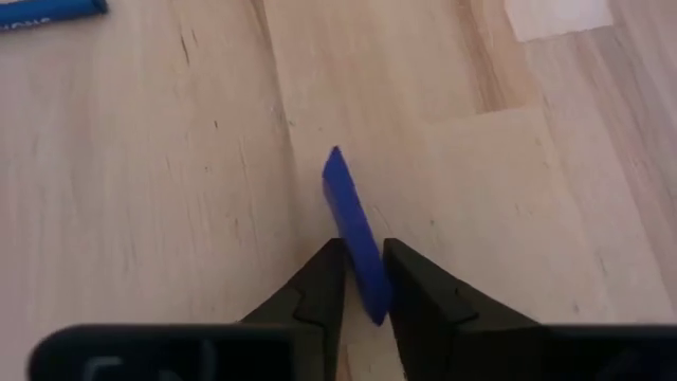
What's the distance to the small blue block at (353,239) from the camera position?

9.2 cm.

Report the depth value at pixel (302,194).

10.9 cm.

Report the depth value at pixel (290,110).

11.6 cm.

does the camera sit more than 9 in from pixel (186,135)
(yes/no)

No.

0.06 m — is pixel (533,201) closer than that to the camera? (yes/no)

No.

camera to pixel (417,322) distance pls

7.9 cm.

